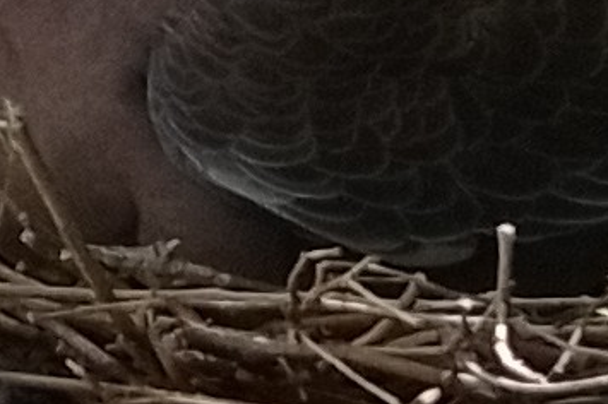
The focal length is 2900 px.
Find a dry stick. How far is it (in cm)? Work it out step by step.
Location: (55, 206)
Endpoints: (5, 103), (107, 300)
Apparent size = √((107 - 5)² + (300 - 103)²) = 222 px
True size ≈ 3.9 cm
Depth = focal length × true size / apparent size = 2900 × 3.9 / 222 = 50.9 cm
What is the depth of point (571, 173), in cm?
59.6
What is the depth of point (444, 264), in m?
0.60
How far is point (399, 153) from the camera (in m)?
0.59
